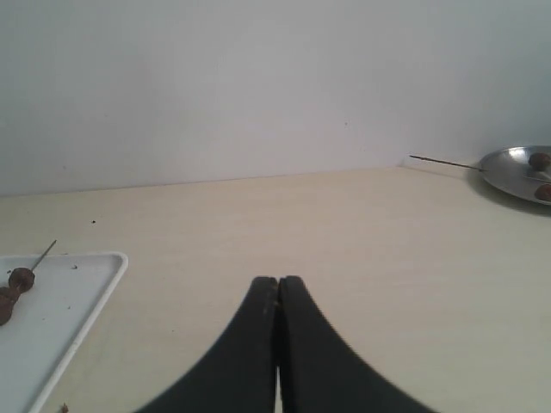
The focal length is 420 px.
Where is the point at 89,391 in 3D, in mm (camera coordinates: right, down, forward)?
(-149, 164, 347)

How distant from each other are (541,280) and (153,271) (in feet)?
1.33

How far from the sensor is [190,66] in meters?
0.58

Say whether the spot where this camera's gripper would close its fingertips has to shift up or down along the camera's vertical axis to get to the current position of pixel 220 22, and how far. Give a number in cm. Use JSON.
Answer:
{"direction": "up", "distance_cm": 25.1}

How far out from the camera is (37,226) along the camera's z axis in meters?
0.60

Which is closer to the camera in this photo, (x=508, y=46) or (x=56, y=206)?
(x=508, y=46)

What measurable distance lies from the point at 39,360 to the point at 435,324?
1.154 ft

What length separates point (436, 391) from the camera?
32.5cm

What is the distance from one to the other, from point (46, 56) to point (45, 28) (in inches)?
1.41

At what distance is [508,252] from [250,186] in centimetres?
36.1

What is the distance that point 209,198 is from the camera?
2.090ft

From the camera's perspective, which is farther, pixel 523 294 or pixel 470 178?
pixel 470 178

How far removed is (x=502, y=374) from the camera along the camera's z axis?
333 mm

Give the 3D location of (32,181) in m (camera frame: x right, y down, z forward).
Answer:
(-0.381, -0.013, 0.675)

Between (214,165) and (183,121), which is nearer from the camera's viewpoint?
(183,121)

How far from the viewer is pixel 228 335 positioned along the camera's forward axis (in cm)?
8.5

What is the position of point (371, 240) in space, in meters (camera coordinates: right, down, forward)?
(0.116, 0.061, 0.506)

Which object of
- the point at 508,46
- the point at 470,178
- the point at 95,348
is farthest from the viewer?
the point at 470,178

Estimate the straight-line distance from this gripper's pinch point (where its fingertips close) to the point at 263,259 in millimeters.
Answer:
371

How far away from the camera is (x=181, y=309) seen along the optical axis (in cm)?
42.4

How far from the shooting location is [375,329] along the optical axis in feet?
1.26

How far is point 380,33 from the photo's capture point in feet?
1.87

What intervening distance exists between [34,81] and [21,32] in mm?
65

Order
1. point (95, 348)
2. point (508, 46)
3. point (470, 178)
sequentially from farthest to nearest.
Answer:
point (470, 178), point (508, 46), point (95, 348)

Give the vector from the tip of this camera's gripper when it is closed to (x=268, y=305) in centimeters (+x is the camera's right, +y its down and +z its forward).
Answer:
(-0.3, -0.7, -2.3)

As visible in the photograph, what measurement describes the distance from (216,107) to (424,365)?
43.0cm

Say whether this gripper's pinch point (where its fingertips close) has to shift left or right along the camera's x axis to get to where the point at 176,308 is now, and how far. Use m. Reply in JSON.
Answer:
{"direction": "left", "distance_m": 0.099}
